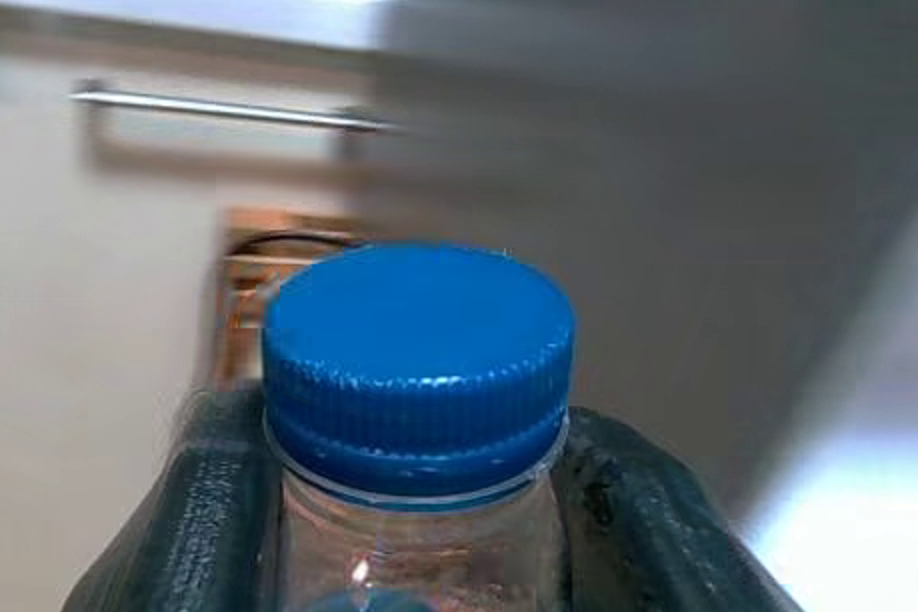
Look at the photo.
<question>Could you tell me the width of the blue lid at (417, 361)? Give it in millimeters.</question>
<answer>28 mm.</answer>
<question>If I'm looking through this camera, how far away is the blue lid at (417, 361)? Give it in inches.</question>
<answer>2.7 in.</answer>
